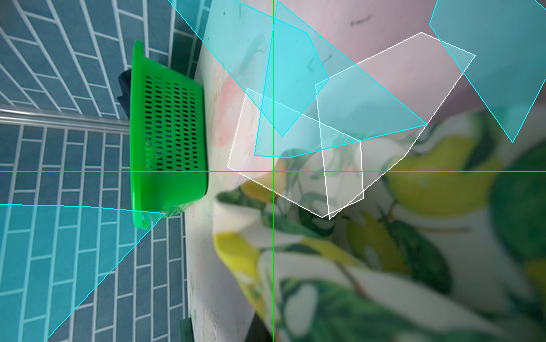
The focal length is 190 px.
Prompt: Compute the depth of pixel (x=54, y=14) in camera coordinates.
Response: roughly 30.4 centimetres

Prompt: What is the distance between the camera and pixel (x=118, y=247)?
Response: roughly 54.8 centimetres

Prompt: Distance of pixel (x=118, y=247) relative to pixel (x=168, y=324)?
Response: roughly 25.3 centimetres

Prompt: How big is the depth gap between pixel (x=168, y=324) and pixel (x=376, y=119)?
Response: roughly 48.7 centimetres

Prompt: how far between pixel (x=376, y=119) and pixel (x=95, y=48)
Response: roughly 52.7 centimetres

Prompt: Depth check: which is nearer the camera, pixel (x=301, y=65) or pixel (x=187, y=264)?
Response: pixel (x=301, y=65)

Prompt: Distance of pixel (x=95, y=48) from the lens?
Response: roughly 36.9 centimetres

